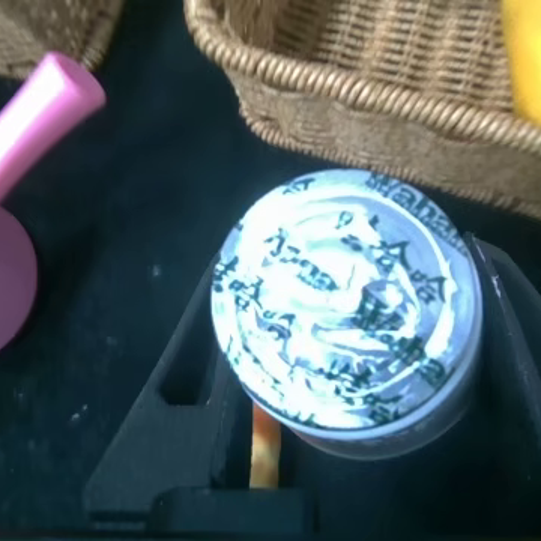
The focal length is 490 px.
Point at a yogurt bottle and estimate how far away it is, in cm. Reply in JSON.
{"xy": [347, 299], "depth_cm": 8.3}
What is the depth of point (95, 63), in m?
0.239
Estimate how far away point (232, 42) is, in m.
0.160
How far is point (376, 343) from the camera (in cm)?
8.1
